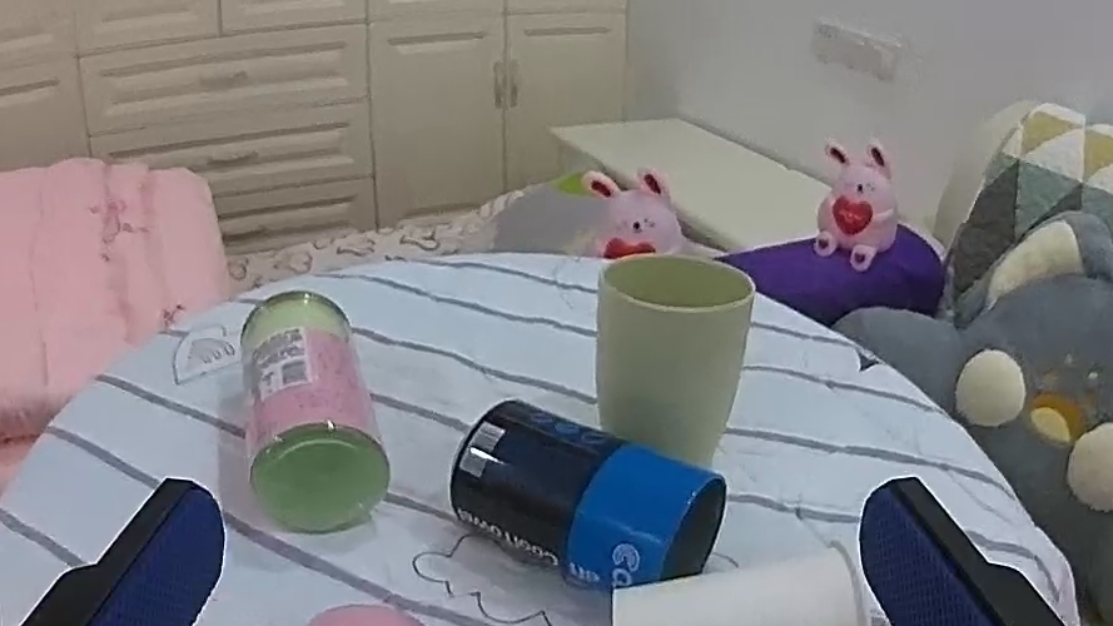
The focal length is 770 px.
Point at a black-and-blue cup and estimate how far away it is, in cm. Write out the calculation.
Pixel: (586, 495)
Edges: (559, 570), (608, 435)
Apparent size = √((608 - 559)² + (570 - 435)²) = 144 px
True size ≈ 6.0 cm
Distance = focal length × true size / apparent size = 770 × 6.0 / 144 = 32.1 cm
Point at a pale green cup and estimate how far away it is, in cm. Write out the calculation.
Pixel: (674, 361)
Edges: (596, 342), (741, 370)
Apparent size = √((741 - 596)² + (370 - 342)²) = 148 px
True size ≈ 7.2 cm
Distance = focal length × true size / apparent size = 770 × 7.2 / 148 = 37.5 cm
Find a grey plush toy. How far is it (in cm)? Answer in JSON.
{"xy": [1093, 442], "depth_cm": 64.0}
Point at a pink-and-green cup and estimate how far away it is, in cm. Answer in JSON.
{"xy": [311, 413], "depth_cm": 33.2}
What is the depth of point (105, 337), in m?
0.856
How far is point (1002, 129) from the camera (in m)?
0.988
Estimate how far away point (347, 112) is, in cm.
206.4
